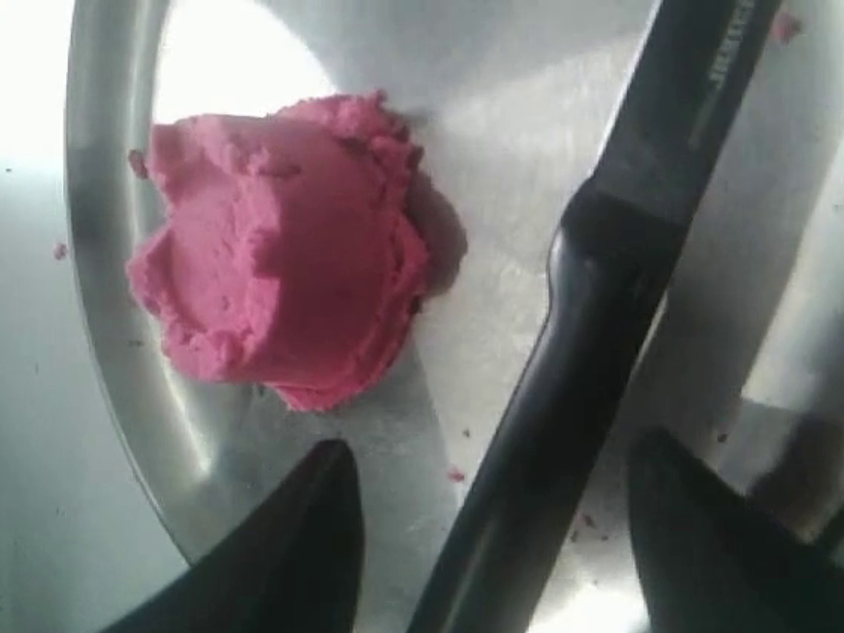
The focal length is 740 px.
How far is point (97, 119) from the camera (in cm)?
24.6
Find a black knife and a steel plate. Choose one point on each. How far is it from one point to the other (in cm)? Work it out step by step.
Black knife: at (624, 225), depth ~ 11.8 cm
Steel plate: at (793, 354), depth ~ 12.2 cm
Gap in the image plane ~ 3.5 cm
Depth gap = 12.2 - 11.8 = 0.4 cm
Straight-line distance = sqrt(gap in the image plane**2 + depth gap**2) = sqrt(3.5**2 + 0.4**2) = 3.5 cm
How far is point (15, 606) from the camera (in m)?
0.326
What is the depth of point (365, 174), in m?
0.166
